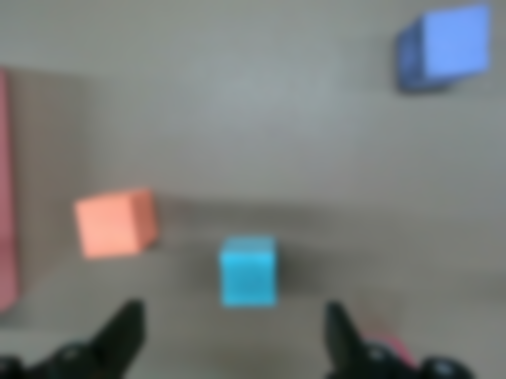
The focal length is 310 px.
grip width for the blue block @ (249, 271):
58 mm.
